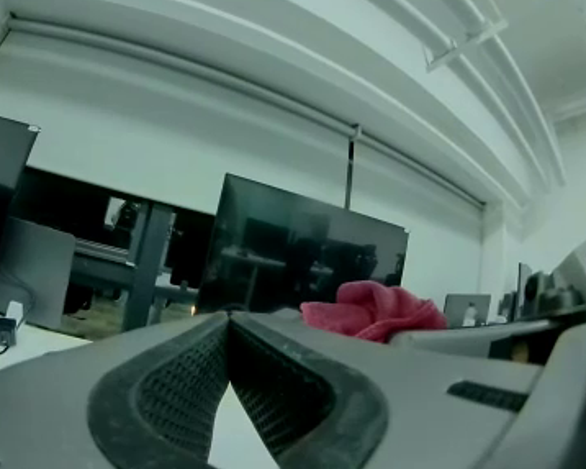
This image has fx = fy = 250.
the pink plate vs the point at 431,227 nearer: Not found
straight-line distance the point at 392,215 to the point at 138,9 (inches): 60.0
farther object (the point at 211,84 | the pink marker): Pink marker not visible
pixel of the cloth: 369,309
